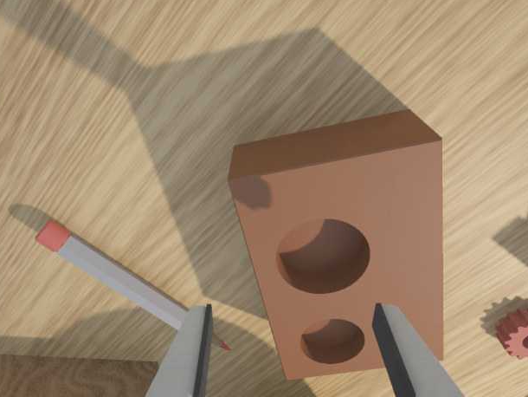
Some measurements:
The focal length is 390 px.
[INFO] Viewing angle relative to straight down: 29°
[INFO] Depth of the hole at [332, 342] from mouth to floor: 1 centimeter
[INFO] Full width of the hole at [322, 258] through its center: 3 centimeters
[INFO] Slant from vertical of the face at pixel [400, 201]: 90°
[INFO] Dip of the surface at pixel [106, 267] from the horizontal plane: 60°
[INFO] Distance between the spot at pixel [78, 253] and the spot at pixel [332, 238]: 10 centimeters
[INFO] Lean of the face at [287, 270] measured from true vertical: 0°
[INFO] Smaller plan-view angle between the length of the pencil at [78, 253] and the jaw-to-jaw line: 43°
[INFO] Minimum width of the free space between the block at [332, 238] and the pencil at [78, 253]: 3 centimeters
